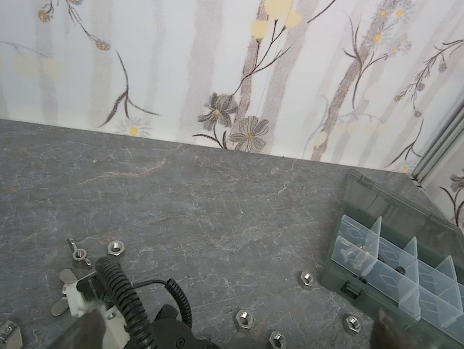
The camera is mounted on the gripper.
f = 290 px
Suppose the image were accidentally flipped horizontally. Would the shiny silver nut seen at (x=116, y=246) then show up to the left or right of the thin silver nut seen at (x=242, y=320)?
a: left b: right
b
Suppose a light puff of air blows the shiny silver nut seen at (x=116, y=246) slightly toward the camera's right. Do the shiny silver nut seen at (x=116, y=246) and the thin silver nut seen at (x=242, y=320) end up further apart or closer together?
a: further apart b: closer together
b
